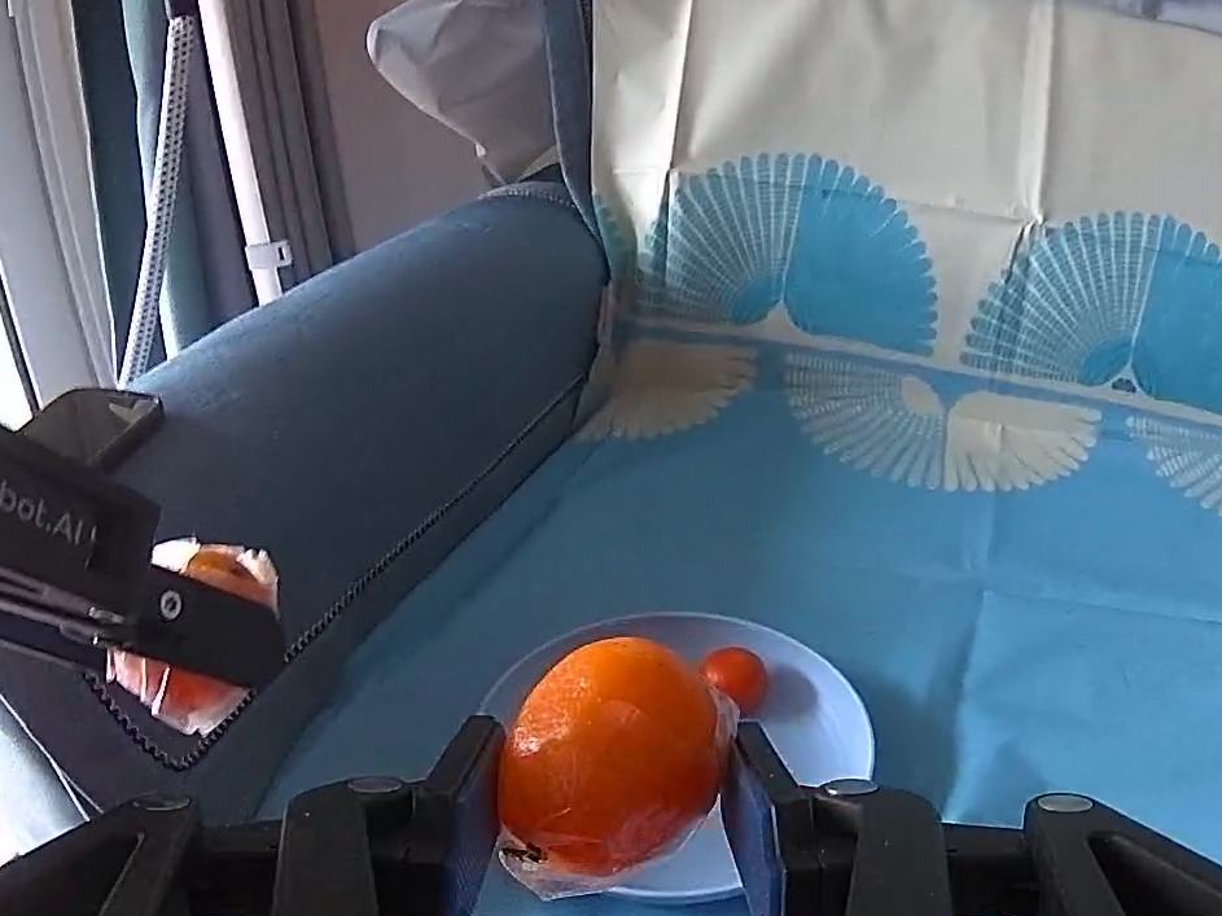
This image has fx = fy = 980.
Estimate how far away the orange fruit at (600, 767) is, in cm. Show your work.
Real size ≈ 3.3 cm
Edges: (523, 845), (695, 673)
Size in pixels = √((695 - 523)² + (845 - 673)²) = 243 px
Distance = focal length · real size / size in pixels = 980 · 3.3 / 243 = 13.3 cm
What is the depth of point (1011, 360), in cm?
74.3
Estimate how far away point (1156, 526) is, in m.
0.606
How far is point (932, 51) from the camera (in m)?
0.682
